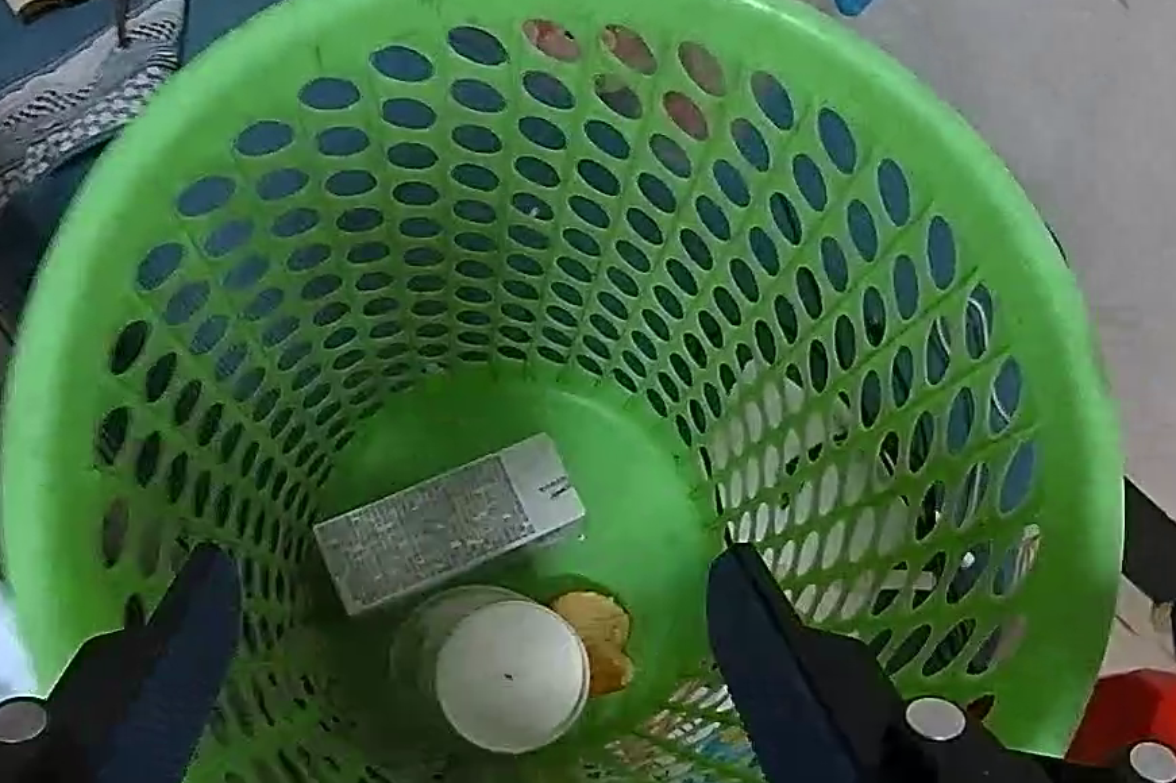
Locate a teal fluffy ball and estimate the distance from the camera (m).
can't see any teal fluffy ball
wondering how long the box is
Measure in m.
0.106 meters
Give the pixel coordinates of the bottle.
x=512, y=672
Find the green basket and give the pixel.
x=984, y=238
